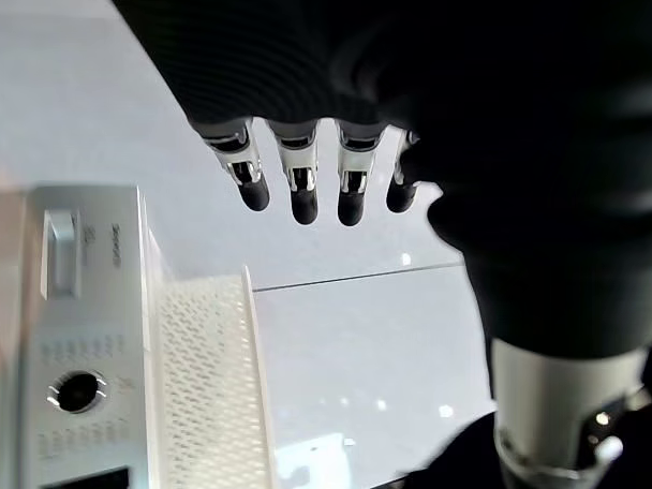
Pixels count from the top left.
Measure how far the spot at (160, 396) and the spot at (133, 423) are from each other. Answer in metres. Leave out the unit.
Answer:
0.073
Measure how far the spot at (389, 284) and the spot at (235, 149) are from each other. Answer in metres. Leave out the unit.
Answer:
0.802
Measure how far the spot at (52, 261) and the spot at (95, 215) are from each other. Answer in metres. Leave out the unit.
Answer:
0.071
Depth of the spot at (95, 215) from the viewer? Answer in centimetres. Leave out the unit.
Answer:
42.4
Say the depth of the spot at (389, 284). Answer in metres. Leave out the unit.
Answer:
0.890
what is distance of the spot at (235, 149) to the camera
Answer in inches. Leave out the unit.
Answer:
5.1
